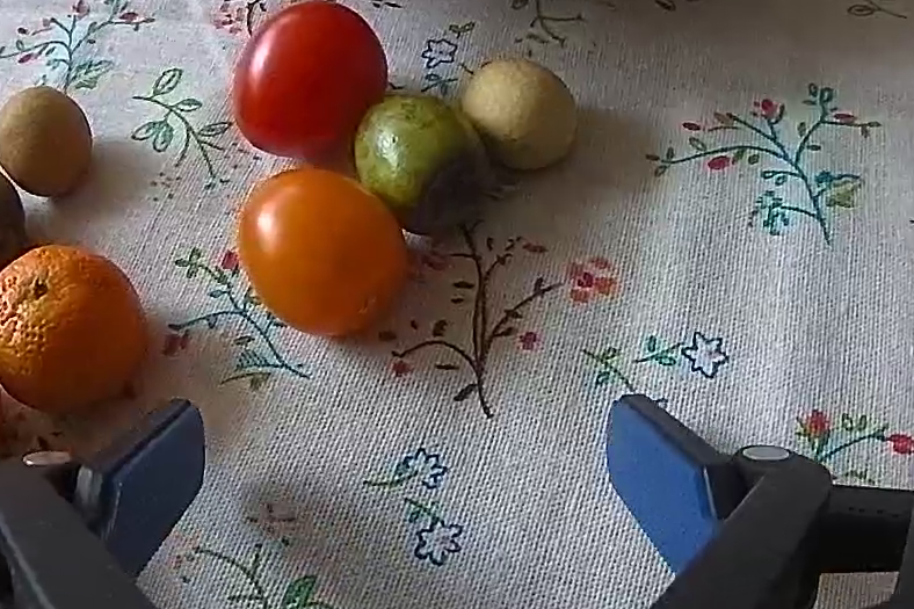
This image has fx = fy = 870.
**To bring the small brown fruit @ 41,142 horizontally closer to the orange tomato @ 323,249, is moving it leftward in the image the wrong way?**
yes

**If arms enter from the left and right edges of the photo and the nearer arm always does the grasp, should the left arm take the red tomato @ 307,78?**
yes

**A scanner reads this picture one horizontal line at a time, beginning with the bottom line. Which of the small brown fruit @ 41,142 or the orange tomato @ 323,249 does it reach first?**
the orange tomato

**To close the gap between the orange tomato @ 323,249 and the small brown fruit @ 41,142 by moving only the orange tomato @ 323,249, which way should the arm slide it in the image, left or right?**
left

